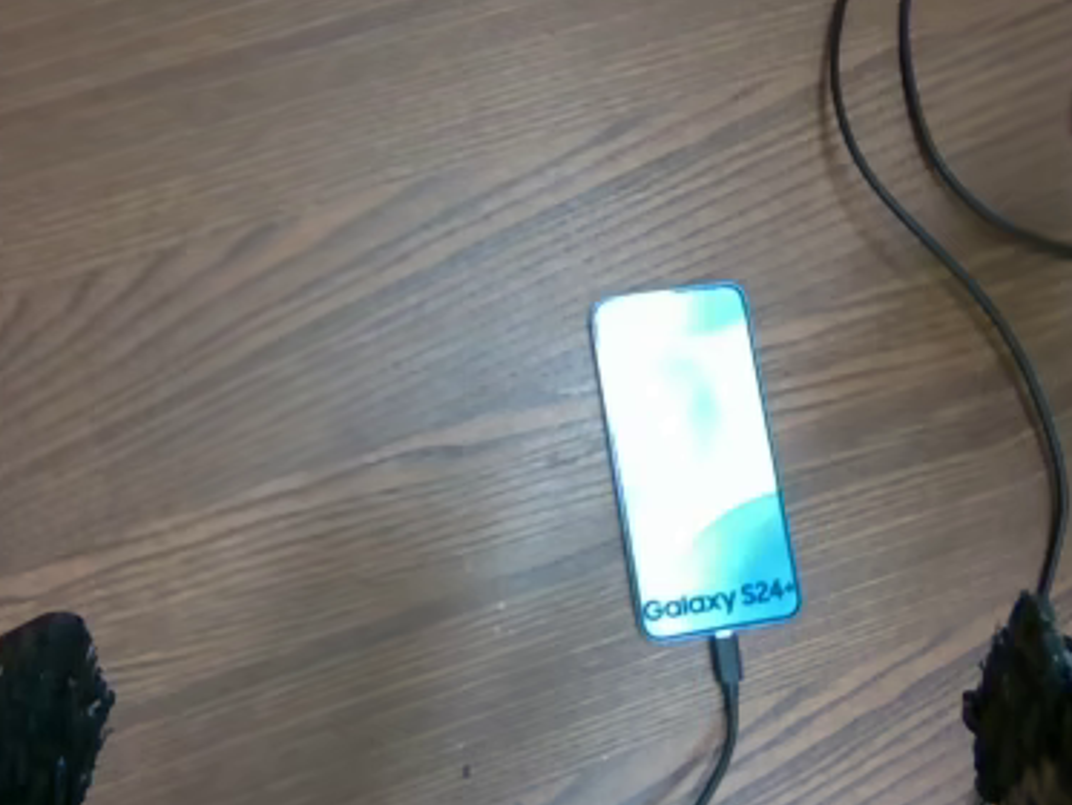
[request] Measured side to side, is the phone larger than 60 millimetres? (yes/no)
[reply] Yes
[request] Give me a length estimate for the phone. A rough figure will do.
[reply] It's 157 millimetres long.
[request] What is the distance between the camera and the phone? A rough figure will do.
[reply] The phone sits about 426 millimetres away.
